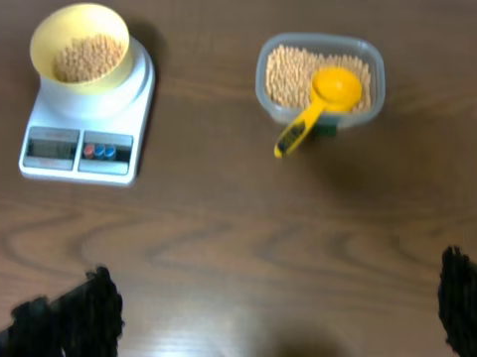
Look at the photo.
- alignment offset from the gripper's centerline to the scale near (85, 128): 24.7 cm left / 4.7 cm down.
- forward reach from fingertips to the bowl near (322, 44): 38.4 cm.
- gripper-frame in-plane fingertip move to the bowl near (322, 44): 6.7 cm right / 5.5 cm up.
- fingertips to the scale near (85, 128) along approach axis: 34.2 cm.
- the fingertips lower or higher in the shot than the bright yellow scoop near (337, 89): Lower.
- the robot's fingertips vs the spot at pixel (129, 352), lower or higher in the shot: Higher.
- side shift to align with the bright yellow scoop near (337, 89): 8.2 cm right.
